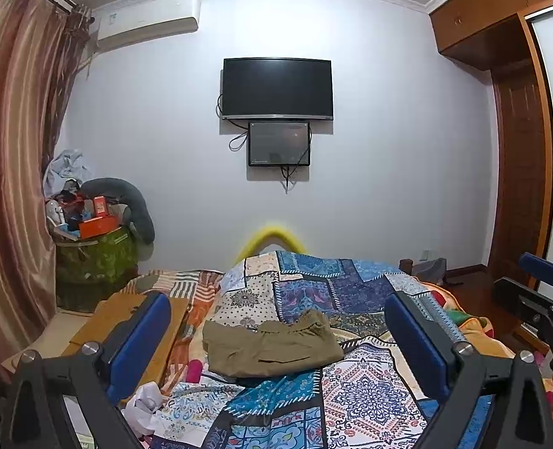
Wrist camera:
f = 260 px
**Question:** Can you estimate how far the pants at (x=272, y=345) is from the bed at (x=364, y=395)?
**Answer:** 26 cm.

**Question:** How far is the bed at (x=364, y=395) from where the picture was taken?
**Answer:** 37 cm.

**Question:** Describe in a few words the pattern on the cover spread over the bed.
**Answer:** Patchwork of mostly blue and white prints

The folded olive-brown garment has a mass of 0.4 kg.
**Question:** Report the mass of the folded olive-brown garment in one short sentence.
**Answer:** The folded olive-brown garment has a mass of 0.4 kg.

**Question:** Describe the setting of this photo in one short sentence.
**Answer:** It is a bedroom with a bed against a plain white wall.

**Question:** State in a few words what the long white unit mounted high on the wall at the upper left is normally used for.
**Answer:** Cooling the room's air

